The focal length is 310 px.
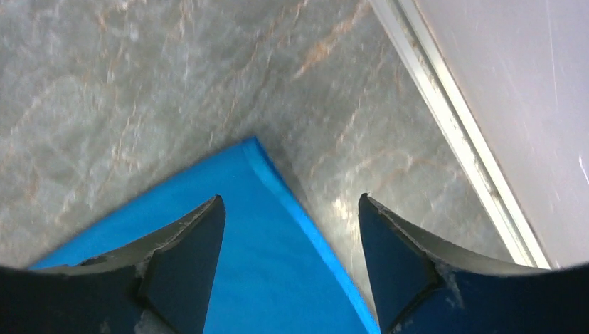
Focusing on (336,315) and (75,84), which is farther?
(336,315)

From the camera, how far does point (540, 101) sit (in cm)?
19.4

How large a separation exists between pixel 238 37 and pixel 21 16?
14.3 centimetres

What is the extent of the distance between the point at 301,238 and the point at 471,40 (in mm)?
181

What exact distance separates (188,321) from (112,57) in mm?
188

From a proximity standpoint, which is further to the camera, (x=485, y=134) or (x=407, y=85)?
(x=485, y=134)

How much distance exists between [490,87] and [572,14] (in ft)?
0.20

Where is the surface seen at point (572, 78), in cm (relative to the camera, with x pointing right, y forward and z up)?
(15.7, 17.3, 5.0)

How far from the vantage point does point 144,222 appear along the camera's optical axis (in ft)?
0.74

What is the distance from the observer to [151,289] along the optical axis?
0.07m

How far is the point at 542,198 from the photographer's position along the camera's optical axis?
0.24 metres

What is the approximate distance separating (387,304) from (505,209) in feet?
0.65

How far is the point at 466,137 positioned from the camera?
23.0cm

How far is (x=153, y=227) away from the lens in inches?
8.92

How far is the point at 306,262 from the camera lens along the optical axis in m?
0.23

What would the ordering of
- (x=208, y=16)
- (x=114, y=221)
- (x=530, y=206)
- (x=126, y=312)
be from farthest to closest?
(x=530, y=206), (x=114, y=221), (x=208, y=16), (x=126, y=312)

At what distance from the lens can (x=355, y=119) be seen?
21.7 centimetres

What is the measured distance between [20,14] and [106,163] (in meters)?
0.11

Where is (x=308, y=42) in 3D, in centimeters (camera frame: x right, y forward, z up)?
(0.9, 20.8, 8.4)

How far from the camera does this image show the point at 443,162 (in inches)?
8.81

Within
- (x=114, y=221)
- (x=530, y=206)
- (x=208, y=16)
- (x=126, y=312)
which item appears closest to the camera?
(x=126, y=312)

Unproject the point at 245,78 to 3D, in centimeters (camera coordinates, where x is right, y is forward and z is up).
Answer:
(-3.4, 21.1, 6.1)
